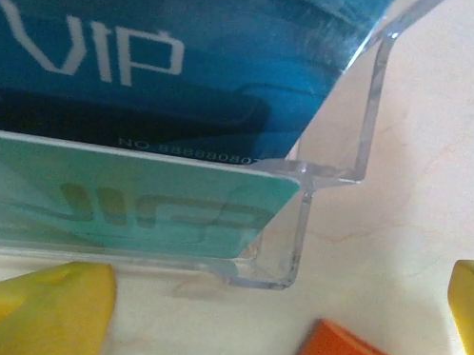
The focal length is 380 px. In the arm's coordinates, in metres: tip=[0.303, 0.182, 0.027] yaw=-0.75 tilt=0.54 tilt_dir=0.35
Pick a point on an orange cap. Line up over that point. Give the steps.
Orange cap: pixel (333, 350)
Spot straight below the gripper: (272, 263)
Gap right in the picture ≈ 0.015 m
Gap up in the picture ≈ -0.022 m
Picture right, in the arm's axes = (cos(yaw), sin(yaw)) = (cos(-0.75), sin(-0.75)) = (0.732, -0.682)
Picture up, in the arm's axes = (-sin(yaw), cos(yaw)) = (0.682, 0.732)
Move = gap right × picture right + gap up × picture up = 0.015 × (0.732, -0.682) + (-0.022) × (0.682, 0.732) = (-0.004, -0.026) m
Target = tip + move = (0.303, 0.182) + (-0.004, -0.026) = (0.299, 0.156) m
Distance to move = √((-0.004)² + (-0.026)²) = 0.026 m
Lined up before the move (within 0.02 m)? 0.026 ≥ 0.02, so no
